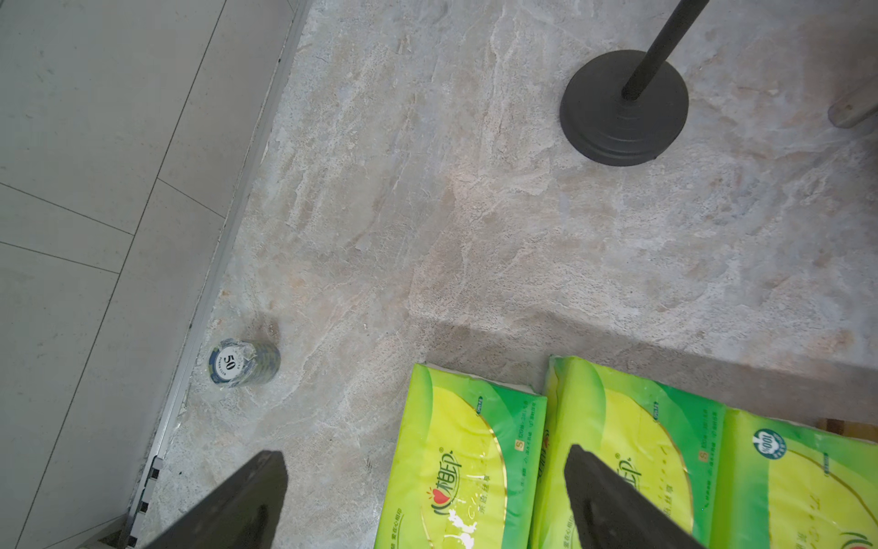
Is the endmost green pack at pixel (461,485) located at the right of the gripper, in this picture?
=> yes
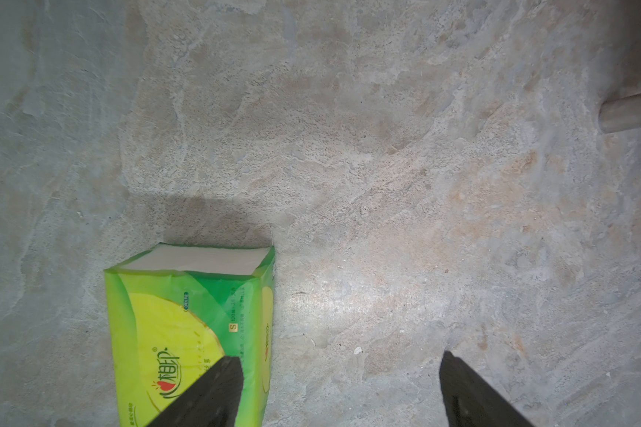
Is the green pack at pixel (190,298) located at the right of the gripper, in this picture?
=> no
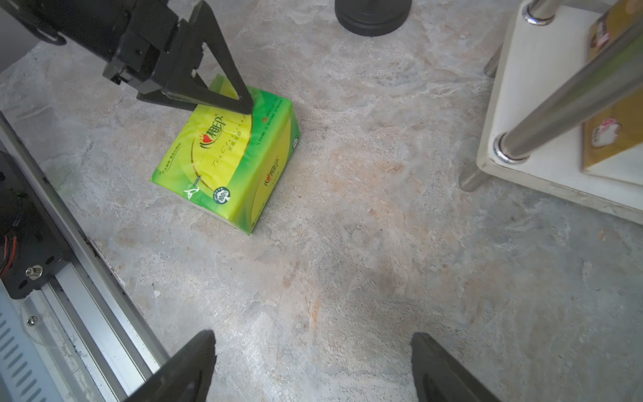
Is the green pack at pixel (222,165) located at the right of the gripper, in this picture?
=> no
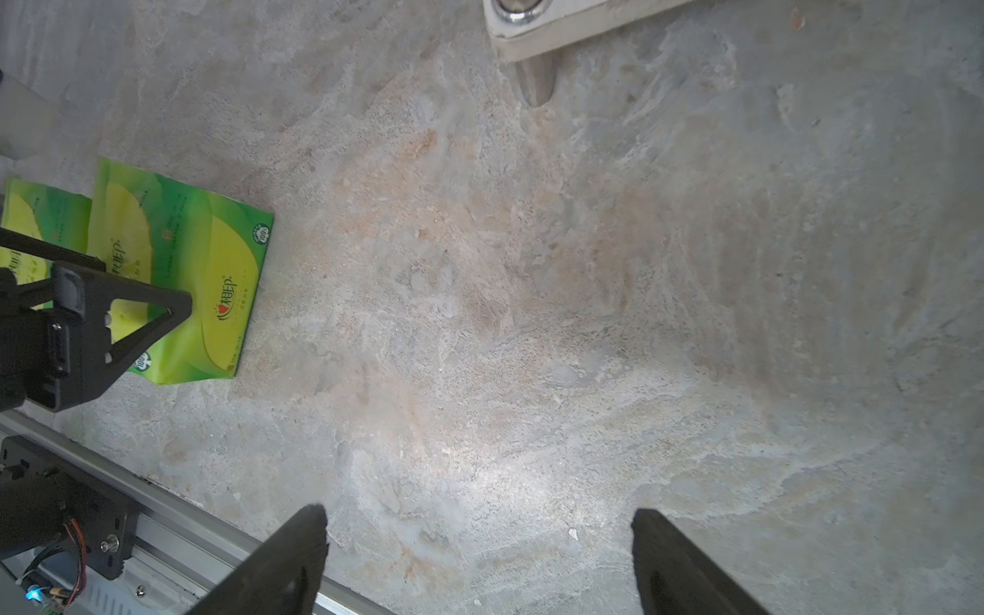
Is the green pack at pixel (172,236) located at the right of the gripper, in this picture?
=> no
